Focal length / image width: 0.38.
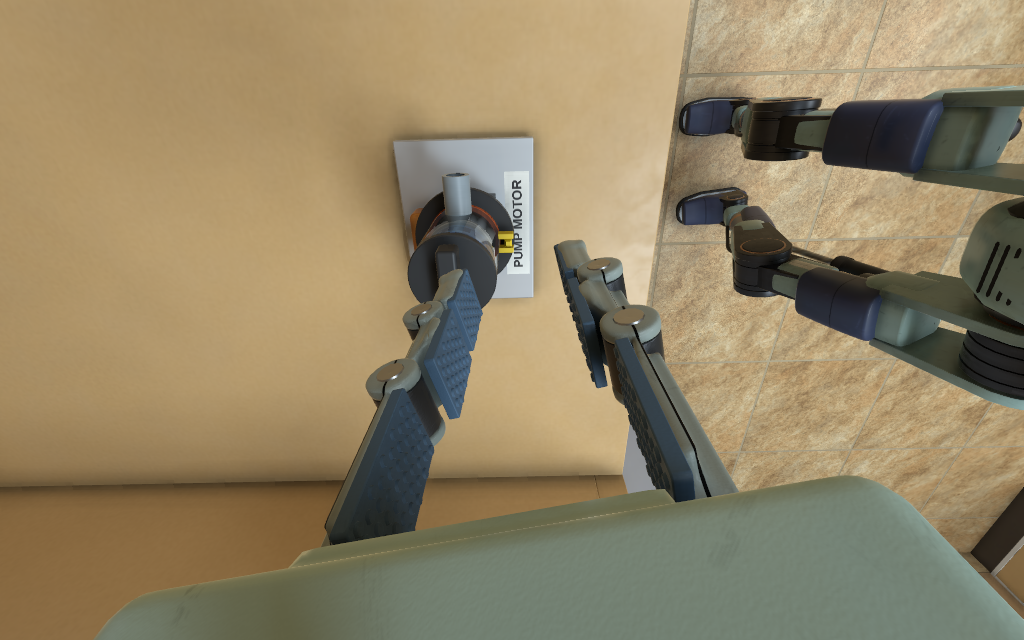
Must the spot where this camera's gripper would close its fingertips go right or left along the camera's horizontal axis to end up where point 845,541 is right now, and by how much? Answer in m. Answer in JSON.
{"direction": "right", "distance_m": 0.027}

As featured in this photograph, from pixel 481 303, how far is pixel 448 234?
5.1cm

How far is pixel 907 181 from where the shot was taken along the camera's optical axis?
1.20m

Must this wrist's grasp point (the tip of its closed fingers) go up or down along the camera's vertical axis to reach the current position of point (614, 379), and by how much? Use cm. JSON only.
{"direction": "down", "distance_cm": 2.5}

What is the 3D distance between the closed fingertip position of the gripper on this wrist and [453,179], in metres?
0.16

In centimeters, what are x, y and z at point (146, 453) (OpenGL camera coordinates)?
(-47.6, -17.4, -53.4)

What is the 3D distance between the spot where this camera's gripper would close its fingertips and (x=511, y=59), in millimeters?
257

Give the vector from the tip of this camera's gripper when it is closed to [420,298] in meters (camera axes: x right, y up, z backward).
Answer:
(-0.064, 0.006, -0.108)

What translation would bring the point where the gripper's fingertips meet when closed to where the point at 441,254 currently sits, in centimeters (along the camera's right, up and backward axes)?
(-4.4, 3.1, -7.5)

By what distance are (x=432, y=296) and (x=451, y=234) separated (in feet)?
0.15

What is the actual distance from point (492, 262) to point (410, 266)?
53 mm

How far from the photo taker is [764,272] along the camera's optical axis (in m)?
0.78

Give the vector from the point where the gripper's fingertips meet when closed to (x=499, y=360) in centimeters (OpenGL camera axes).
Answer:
(-1.6, -5.4, -29.7)

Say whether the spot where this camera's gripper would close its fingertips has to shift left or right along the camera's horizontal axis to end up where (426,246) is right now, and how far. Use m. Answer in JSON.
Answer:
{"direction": "left", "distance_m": 0.056}

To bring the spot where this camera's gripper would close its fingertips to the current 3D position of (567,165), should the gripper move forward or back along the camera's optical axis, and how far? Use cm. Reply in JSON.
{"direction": "forward", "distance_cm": 19.8}

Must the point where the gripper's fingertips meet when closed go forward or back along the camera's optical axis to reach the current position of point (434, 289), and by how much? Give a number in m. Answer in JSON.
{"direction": "forward", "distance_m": 0.104}

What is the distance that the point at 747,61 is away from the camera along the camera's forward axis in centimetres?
105.9

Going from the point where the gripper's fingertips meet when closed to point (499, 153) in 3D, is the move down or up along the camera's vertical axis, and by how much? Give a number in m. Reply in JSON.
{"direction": "up", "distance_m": 0.135}

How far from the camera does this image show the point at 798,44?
1042 mm

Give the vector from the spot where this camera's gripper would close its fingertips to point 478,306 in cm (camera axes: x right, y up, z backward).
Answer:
(-1.8, -0.2, -2.2)
